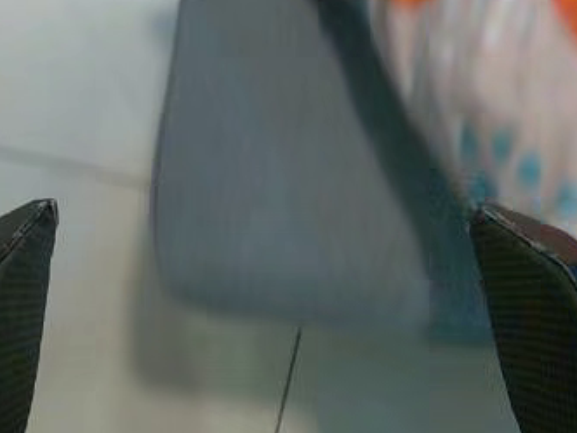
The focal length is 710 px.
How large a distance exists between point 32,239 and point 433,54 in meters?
0.338

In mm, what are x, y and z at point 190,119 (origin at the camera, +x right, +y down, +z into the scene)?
(-79, -76, 556)

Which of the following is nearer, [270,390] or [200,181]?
[200,181]

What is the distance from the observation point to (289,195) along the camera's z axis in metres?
0.526

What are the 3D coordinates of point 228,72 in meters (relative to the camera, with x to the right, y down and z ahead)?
(-0.049, -0.114, 0.558)

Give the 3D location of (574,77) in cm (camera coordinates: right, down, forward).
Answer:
(14.0, -6.9, 36.3)

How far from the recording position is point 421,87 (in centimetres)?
40.5

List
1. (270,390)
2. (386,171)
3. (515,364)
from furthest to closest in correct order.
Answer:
(270,390), (386,171), (515,364)

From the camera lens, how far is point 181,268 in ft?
1.767

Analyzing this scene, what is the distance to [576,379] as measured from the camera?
90 millimetres

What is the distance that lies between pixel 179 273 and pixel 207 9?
8.73 inches

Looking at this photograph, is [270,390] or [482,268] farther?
[270,390]

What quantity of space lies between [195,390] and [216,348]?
2.15 inches

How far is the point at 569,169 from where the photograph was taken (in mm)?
359

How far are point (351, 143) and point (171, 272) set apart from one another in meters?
0.167

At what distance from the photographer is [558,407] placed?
0.309ft

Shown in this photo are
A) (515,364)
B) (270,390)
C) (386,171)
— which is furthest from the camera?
(270,390)

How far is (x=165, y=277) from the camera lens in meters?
0.543

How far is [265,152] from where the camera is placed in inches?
21.09

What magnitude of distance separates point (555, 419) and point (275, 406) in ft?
2.625

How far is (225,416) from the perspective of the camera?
868 millimetres

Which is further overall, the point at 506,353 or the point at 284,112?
the point at 284,112
